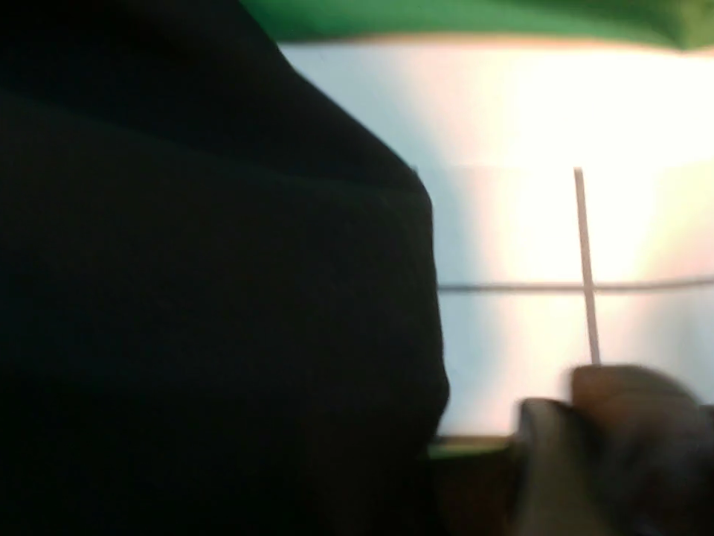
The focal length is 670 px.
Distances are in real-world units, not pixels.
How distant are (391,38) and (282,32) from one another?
0.032 m

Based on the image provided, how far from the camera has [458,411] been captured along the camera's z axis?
0.174 m

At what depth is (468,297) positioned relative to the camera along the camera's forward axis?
181mm

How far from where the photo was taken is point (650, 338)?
0.587ft

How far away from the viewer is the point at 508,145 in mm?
191

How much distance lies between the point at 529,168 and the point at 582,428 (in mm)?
102

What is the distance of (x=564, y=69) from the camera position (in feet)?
0.642

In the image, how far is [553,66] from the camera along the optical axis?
19.6 centimetres

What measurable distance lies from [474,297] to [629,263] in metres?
0.044

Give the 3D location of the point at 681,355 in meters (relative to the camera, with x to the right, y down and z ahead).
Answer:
(0.087, 0.023, 0.178)

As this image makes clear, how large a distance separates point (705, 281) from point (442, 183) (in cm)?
7.7

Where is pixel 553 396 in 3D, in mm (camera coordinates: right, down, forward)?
(52, 34, 175)

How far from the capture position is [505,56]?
0.645ft

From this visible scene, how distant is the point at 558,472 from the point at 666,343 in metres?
0.103

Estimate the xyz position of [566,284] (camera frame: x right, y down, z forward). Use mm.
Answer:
(57, 4, 182)

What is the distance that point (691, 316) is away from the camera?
0.180m

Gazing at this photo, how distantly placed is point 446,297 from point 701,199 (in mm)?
78

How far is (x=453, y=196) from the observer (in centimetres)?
18.7
